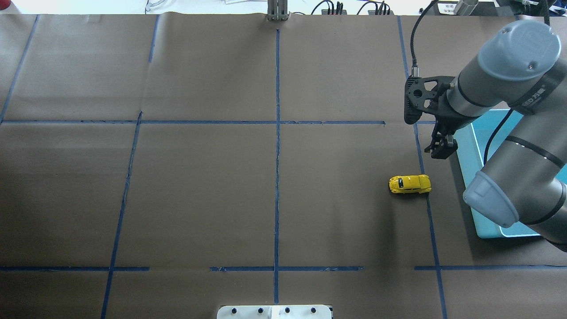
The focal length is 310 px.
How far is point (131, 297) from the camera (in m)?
0.729
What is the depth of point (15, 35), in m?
0.988
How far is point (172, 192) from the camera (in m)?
0.822
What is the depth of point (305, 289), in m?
0.740
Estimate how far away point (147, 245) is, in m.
0.770
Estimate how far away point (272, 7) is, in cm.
99.0
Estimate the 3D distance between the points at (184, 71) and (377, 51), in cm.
61.0
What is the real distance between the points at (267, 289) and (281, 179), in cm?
27.4
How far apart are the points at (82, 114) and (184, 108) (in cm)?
29.2
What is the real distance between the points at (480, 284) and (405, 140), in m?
0.402
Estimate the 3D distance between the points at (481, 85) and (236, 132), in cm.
61.4
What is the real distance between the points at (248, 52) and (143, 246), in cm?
64.0
